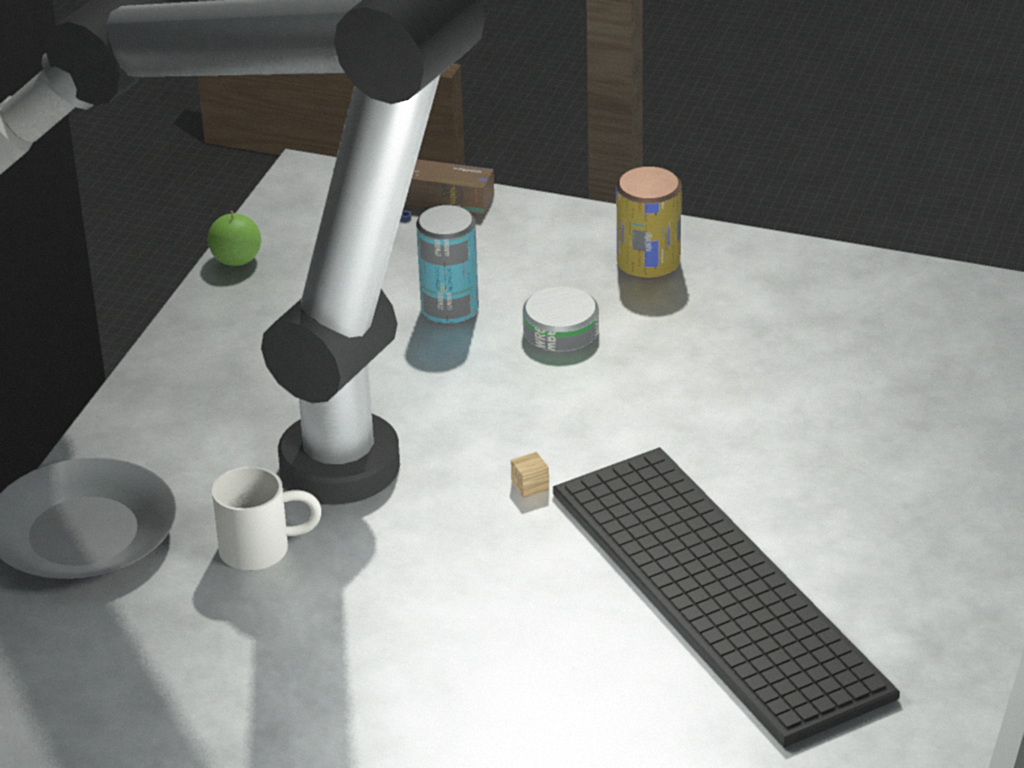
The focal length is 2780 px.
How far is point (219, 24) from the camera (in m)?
2.714
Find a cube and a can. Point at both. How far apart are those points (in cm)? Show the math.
Cube: at (530, 474), depth ≈ 285.4 cm
Can: at (648, 222), depth ≈ 313.2 cm
Gap in the image plane ≈ 30.7 cm
Depth gap = 313.2 - 285.4 = 27.8 cm
Total distance = √(gap in the image plane² + depth gap²) = √(30.7² + 27.8²) = 41.4 cm
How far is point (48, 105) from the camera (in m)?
2.950
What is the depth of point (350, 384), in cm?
281.1
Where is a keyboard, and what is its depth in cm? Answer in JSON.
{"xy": [726, 597], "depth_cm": 270.9}
